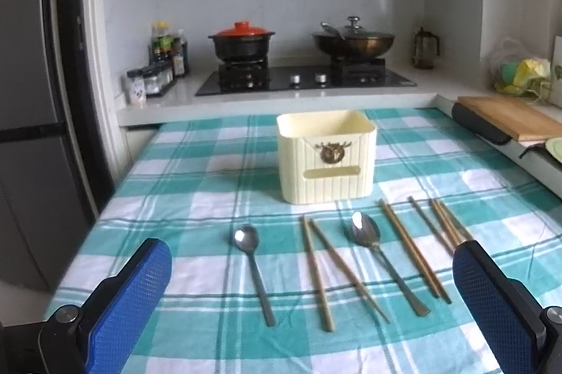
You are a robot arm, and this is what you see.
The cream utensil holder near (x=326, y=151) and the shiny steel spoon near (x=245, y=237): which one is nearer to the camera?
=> the shiny steel spoon
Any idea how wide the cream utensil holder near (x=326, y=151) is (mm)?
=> 162 millimetres
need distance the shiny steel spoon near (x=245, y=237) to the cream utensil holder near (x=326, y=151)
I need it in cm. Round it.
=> 19 centimetres
